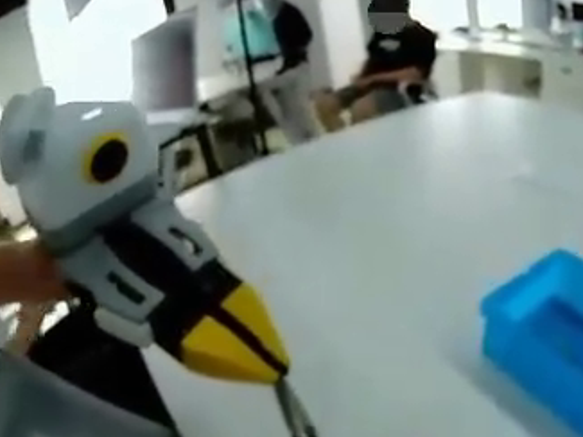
Depth of the point at (415, 364) from the viewer in cm?
28.0 cm.
Which of the two, the point at (42, 265) or the point at (512, 31), is further from the camera?
The point at (512, 31).
Taking 8 cm as the threshold, is the point at (223, 269) beyond it from the camera?
Yes.
If you measured straight from the point at (411, 68) to the point at (415, 364) with a ruler, what would you get in cm?
207.3 cm.
